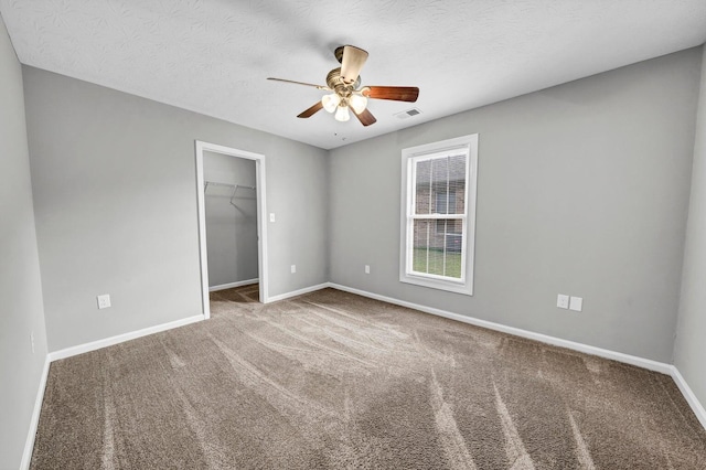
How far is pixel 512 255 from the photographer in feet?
8.88

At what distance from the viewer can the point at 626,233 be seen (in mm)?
2119

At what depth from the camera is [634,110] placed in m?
2.06

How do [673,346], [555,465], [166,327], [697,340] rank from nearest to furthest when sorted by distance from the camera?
[555,465]
[697,340]
[673,346]
[166,327]

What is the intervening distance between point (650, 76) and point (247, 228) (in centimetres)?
529

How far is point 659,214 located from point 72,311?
16.2 feet

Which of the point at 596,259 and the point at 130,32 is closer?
the point at 130,32

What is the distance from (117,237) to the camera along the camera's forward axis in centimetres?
253

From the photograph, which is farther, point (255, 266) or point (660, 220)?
point (255, 266)

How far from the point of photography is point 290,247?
4.07 meters

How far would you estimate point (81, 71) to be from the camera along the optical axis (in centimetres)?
219

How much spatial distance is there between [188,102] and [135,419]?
111 inches

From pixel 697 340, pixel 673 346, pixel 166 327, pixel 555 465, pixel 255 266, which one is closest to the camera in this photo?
pixel 555 465

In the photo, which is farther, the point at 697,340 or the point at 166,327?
the point at 166,327

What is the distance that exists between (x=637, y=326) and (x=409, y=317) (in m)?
1.97

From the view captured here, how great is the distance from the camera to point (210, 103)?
2.79 m

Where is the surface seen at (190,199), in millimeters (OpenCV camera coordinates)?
(-1874, -413, 3000)

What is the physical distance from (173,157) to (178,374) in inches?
86.7

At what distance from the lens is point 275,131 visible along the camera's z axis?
3.68 metres

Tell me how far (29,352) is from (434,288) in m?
3.48

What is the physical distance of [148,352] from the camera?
2.38m

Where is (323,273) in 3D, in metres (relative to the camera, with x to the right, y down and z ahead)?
(-0.52, 0.67, 4.62)

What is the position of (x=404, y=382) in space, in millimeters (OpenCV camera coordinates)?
(384, 1102, 1949)
